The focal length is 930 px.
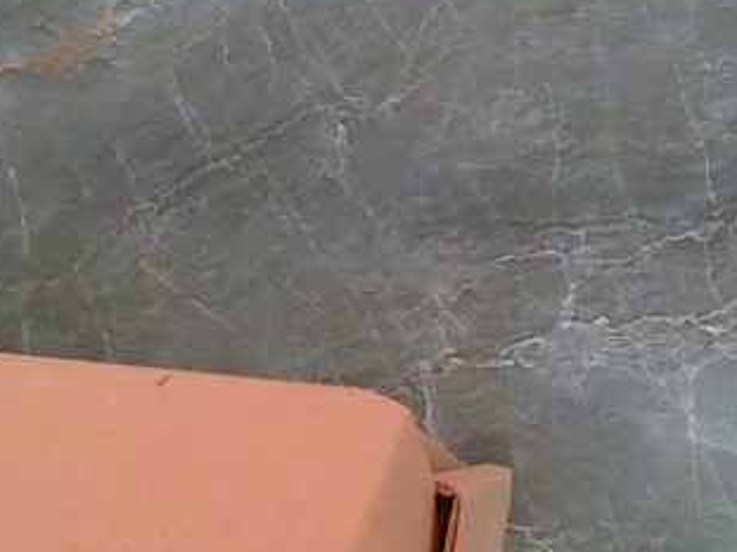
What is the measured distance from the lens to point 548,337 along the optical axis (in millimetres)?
195

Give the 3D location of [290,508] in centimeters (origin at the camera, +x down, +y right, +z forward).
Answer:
(2.2, -0.7, 8.5)

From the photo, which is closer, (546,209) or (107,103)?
(546,209)

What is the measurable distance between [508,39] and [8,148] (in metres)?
0.122

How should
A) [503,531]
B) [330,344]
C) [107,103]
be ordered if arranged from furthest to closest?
[107,103], [330,344], [503,531]

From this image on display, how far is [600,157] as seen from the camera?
198 millimetres

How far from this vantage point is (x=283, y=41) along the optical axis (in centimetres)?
21.8

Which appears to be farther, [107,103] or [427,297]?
[107,103]

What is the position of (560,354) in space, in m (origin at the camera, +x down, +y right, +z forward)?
(0.017, 0.041, 0.194)

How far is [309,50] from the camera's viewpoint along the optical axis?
217mm

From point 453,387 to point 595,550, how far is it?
0.147ft

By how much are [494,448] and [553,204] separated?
5.4cm

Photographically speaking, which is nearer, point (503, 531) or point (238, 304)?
point (503, 531)

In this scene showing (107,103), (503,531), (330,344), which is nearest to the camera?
(503,531)

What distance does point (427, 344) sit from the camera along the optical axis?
200 millimetres

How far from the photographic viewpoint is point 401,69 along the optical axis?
0.692 ft

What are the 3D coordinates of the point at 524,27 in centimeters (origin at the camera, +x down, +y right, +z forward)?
(-5.4, 3.5, 20.6)

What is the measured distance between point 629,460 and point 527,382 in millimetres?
26

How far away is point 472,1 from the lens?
0.210 m

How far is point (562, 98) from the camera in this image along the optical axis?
0.202 m

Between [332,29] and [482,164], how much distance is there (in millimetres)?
47

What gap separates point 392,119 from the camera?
8.25 inches

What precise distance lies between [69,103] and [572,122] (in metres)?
0.119
